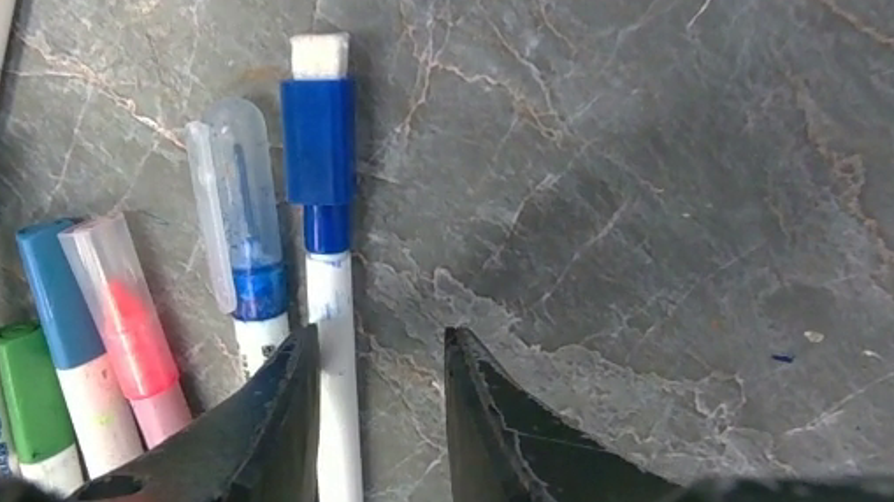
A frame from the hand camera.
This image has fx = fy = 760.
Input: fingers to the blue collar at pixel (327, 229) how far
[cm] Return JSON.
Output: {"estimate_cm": 2.5}
